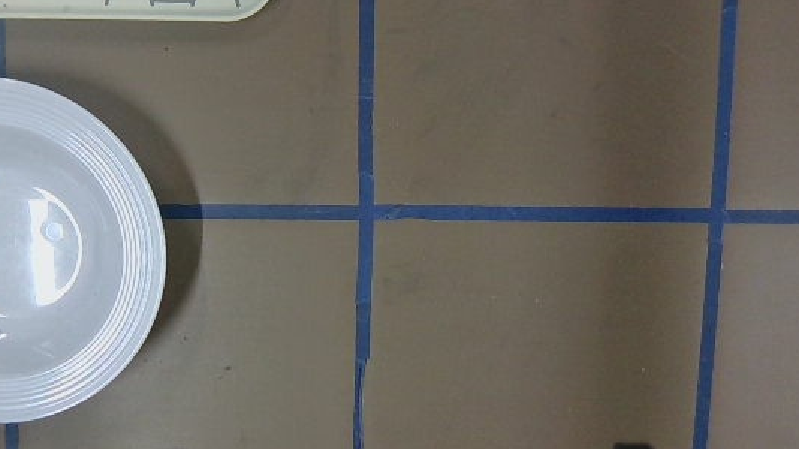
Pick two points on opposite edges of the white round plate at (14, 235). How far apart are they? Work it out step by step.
Actual size ≈ 22.0 cm
Opposite edges: (13, 81), (13, 421)
Apparent size = 421 - 81 = 340 px
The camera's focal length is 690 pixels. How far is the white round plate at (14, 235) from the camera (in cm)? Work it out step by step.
Depth = focal length * actual size / apparent size = 690 * 22.0 / 340 = 44.6 cm
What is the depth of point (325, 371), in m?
0.48
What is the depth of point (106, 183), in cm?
43.6
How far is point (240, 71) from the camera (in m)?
0.46
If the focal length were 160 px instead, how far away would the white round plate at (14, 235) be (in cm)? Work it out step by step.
Depth = focal length * actual size / apparent size = 160 * 22.0 / 340 = 10.4 cm
